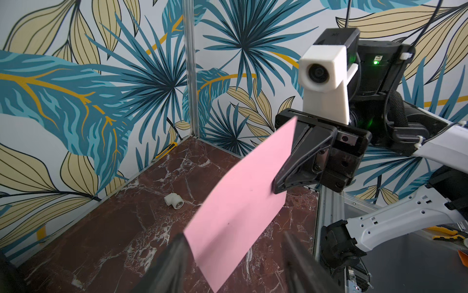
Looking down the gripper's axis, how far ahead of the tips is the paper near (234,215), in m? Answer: The paper near (234,215) is 0.024 m ahead.
